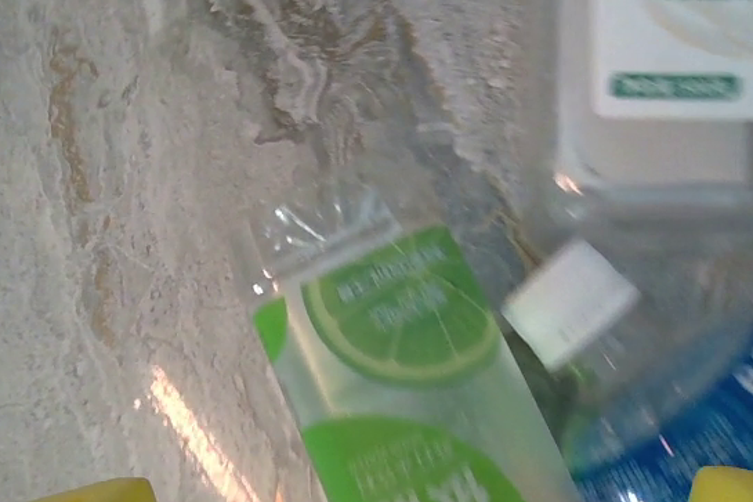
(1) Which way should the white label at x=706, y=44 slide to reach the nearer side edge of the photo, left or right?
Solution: Right.
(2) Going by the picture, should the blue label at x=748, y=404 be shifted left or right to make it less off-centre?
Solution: Left.
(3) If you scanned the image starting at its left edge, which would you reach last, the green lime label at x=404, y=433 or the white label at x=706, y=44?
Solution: The white label.
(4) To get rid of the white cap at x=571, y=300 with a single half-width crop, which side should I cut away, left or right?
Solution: Right.
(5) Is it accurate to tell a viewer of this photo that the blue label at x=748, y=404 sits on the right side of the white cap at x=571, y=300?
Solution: Yes.
